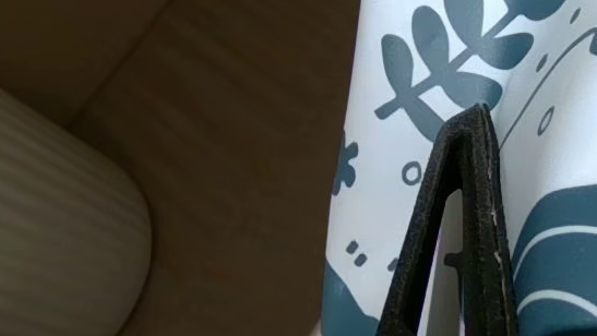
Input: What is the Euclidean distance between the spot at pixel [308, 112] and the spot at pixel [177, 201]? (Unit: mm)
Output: It's about 59 millimeters.
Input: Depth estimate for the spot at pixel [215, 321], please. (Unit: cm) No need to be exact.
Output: I'd say 25 centimeters.
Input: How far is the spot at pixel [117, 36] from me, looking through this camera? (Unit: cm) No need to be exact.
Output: That's 32 centimeters.
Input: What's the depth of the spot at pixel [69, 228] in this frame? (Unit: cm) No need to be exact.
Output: Depth: 23 centimeters.
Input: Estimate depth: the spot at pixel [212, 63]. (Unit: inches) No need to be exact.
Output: Roughly 12 inches.
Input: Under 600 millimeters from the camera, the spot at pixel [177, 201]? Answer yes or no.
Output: Yes.
